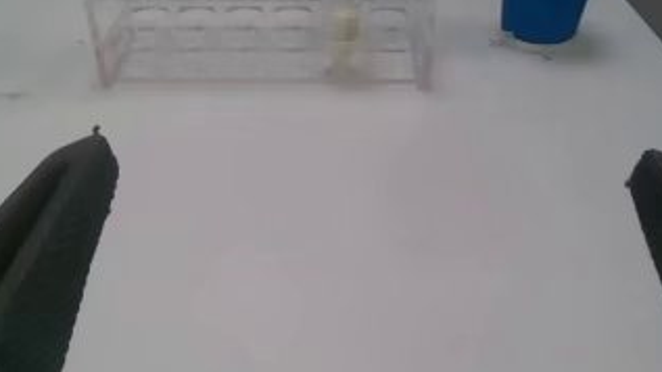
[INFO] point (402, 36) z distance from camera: 49.1 cm
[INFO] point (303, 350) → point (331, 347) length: 1.2 cm
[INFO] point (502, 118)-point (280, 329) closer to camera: point (280, 329)
